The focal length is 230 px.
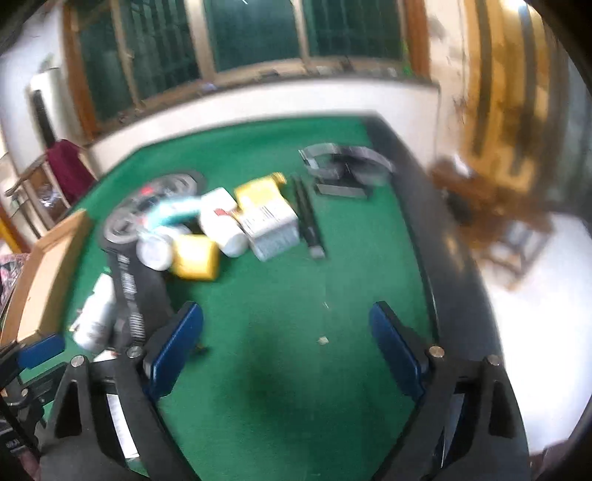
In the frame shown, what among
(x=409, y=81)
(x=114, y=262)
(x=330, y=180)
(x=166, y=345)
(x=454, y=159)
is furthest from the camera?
(x=454, y=159)

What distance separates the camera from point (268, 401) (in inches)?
5.16

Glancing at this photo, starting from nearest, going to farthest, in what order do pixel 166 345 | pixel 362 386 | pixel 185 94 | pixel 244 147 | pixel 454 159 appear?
pixel 166 345 → pixel 362 386 → pixel 244 147 → pixel 454 159 → pixel 185 94

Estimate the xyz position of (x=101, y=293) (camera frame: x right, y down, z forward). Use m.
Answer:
(-0.168, 0.046, 0.157)

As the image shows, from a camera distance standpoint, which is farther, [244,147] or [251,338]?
[244,147]

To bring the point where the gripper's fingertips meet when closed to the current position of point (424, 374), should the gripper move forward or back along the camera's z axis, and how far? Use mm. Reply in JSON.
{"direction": "back", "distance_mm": 71}

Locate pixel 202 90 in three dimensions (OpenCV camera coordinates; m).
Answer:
(-0.491, -0.915, 1.085)

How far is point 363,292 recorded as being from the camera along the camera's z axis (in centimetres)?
18.5

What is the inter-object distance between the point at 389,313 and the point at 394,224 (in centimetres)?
17.4

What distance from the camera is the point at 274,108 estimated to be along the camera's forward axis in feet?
3.703

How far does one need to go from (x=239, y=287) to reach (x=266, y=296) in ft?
0.092

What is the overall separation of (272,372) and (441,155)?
1542 millimetres

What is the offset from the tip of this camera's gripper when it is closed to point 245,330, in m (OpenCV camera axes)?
(-0.033, 0.034, 0.045)

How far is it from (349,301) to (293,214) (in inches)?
3.76

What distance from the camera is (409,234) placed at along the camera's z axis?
224 mm

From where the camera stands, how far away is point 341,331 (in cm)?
16.3

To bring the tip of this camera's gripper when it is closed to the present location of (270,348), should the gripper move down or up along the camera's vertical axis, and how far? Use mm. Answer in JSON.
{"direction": "down", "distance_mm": 43}

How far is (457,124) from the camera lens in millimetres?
942

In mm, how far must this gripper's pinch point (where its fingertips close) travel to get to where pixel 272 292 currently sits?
70

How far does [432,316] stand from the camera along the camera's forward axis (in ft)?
0.507

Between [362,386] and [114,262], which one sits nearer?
[362,386]

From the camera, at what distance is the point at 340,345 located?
15.5 cm

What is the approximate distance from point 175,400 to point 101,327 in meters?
0.091

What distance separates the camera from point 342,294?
0.186 metres

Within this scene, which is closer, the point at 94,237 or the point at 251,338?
the point at 251,338

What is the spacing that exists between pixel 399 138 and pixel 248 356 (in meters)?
0.481

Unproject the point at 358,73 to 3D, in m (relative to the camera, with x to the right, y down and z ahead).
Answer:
(0.391, -0.900, 0.918)
